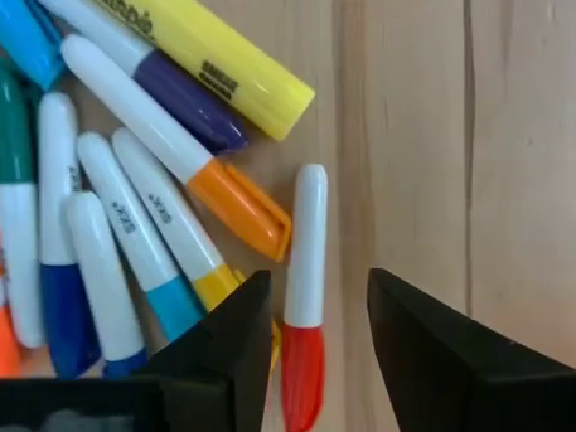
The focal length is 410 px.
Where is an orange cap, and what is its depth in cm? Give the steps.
Location: (242, 205)
Endpoints: (200, 170), (286, 245)
Span in the image = √((286 - 200)² + (245 - 170)²) = 114 px
True span ≈ 3.5 cm
Depth = focal length · true span / span in the image = 410 · 3.5 / 114 = 12.6 cm
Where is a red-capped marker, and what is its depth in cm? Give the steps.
Location: (304, 341)
Endpoints: (286, 301), (322, 301)
Span in the image = 322 - 286 = 36 px
True span ≈ 1.2 cm
Depth = focal length · true span / span in the image = 410 · 1.2 / 36 = 13.7 cm
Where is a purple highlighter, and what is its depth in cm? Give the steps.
Location: (194, 106)
Endpoints: (135, 78), (159, 50)
Span in the image = √((159 - 135)² + (78 - 50)²) = 37 px
True span ≈ 1.1 cm
Depth = focal length · true span / span in the image = 410 · 1.1 / 37 = 12.2 cm
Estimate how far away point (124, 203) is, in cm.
12.5
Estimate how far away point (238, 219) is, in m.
0.127
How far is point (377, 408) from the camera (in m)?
0.145
